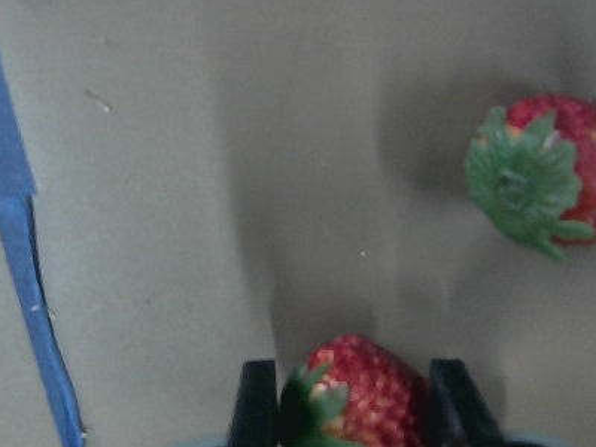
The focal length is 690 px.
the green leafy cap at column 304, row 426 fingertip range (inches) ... 0.8
